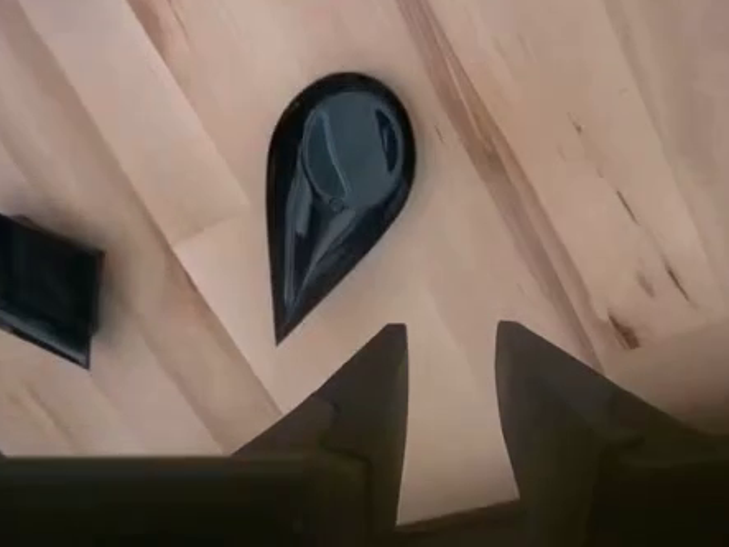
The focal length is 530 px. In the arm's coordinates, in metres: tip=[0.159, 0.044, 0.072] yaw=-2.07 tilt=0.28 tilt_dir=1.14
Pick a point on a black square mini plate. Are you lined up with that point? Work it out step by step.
Black square mini plate: pixel (37, 269)
Going straight down, the gripper lands at: (506, 212)
Gap right in the picture ≈ -0.201 m
Gap up in the picture ≈ -0.036 m
Picture right, in the arm's axes = (cos(yaw), sin(yaw)) = (cos(-2.07), sin(-2.07)) = (-0.479, -0.878)
Picture up, in the arm's axes = (-sin(yaw), cos(yaw)) = (0.878, -0.479)
Move = gap right × picture right + gap up × picture up = -0.201 × (-0.479, -0.878) + (-0.036) × (0.878, -0.479) = (0.065, 0.194) m
New position = tip + move = (0.159, 0.044) + (0.065, 0.194) = (0.224, 0.238) m
Length of the move = √(0.065² + 0.194²) = 0.205 m
Lined up (within 0.02 m)? 0.205 ≥ 0.02, so no
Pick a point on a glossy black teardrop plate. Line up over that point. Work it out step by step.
Glossy black teardrop plate: pixel (339, 175)
Going straight down, the gripper lands at: (506, 212)
Gap right in the picture ≈ -0.055 m
Gap up in the picture ≈ 0.015 m
Picture right, in the arm's axes = (cos(yaw), sin(yaw)) = (cos(-2.07), sin(-2.07)) = (-0.479, -0.878)
Picture up, in the arm's axes = (-sin(yaw), cos(yaw)) = (0.878, -0.479)
Move = gap right × picture right + gap up × picture up = -0.055 × (-0.479, -0.878) + 0.015 × (0.878, -0.479) = (0.040, 0.041) m
New position = tip + move = (0.159, 0.044) + (0.040, 0.041) = (0.199, 0.085) m
Length of the move = √(0.040² + 0.041²) = 0.057 m
Already lined up (within 0.02 m)? 0.057 ≥ 0.02, so no
